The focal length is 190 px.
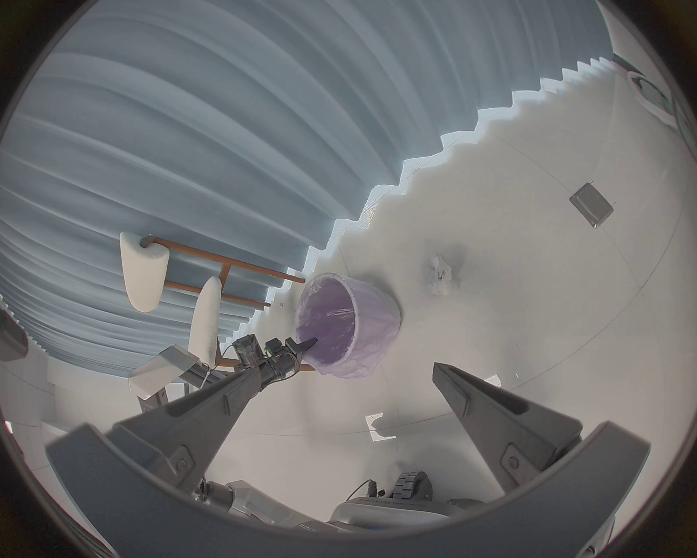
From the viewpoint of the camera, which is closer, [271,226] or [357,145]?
[357,145]

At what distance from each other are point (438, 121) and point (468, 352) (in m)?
0.76

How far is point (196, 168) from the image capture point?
0.41m

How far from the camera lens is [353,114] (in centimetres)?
43.3

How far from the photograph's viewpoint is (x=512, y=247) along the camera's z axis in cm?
41.3

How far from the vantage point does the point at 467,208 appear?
0.52 meters

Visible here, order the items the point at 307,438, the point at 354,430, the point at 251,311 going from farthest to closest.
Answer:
the point at 251,311
the point at 307,438
the point at 354,430

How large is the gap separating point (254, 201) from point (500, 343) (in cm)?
84.3

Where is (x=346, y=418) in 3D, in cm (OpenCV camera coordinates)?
(-0.7, 50.4, 59.4)

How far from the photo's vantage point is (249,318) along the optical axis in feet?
4.01

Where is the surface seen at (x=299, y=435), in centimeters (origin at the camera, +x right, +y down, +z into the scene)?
(-22.6, 72.1, 70.7)

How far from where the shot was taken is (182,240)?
1.761 ft

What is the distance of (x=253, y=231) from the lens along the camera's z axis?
71.2cm

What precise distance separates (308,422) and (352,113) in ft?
3.76

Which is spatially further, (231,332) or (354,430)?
(231,332)

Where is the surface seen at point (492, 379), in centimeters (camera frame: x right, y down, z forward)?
(36.6, 25.0, 36.9)

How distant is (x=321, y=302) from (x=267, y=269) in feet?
1.31

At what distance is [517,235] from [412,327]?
16.27 inches

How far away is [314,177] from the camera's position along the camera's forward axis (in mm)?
560

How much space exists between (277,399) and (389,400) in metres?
0.66

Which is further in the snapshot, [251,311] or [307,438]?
[251,311]

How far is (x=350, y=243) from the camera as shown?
0.82 m

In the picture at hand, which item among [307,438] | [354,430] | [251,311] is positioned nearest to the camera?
[354,430]
